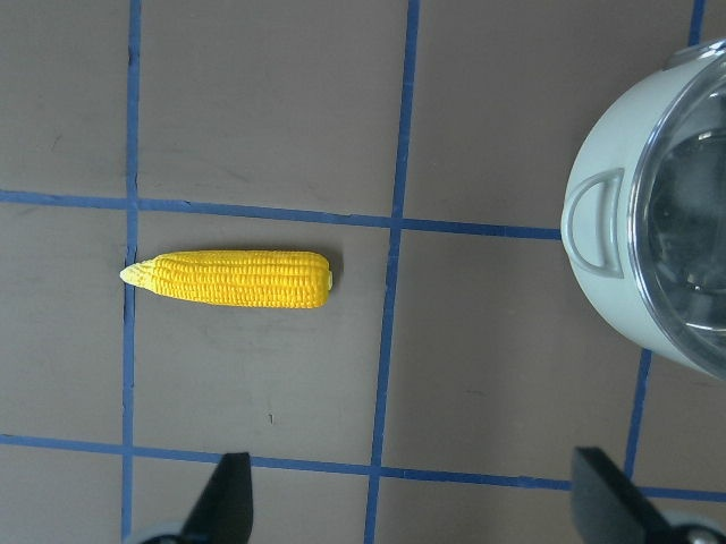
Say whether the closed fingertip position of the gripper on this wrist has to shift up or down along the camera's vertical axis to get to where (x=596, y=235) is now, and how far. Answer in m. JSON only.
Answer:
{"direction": "up", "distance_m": 0.083}

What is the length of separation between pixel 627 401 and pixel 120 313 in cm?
47.9

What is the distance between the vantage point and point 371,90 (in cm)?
45.7

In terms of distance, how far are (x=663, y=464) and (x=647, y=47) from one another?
14.92 inches

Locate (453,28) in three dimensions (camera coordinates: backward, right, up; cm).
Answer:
(-44.8, 7.3, 20.7)

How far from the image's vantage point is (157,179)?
1.550 ft

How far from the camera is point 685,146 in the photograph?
1.382 ft

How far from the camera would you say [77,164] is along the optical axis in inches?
18.59

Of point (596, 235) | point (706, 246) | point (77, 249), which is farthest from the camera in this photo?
point (77, 249)

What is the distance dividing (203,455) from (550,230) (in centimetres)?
38.7

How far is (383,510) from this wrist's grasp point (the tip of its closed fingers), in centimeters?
38.8

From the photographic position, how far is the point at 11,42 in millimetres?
459

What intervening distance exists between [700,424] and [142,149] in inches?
22.47

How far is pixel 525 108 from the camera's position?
455 mm

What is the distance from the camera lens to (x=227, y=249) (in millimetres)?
479

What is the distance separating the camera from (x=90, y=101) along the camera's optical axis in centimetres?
46.4

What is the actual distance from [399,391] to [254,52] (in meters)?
0.331

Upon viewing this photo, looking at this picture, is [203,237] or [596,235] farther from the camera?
[203,237]

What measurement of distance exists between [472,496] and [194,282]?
32.7cm

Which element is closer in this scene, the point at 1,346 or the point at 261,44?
the point at 261,44

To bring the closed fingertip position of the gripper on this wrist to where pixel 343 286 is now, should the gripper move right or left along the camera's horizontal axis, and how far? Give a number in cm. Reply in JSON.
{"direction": "left", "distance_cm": 3.5}

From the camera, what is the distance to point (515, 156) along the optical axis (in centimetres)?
46.1

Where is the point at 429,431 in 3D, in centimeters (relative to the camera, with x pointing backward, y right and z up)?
(-49.6, 5.8, -15.1)

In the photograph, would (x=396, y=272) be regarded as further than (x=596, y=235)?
Yes

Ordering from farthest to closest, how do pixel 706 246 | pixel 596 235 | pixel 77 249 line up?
1. pixel 77 249
2. pixel 706 246
3. pixel 596 235

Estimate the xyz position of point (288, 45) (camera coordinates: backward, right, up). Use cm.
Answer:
(-45.4, -6.9, 19.5)

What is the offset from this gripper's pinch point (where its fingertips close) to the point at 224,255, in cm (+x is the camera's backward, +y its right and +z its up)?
(-28.5, -13.4, 7.2)
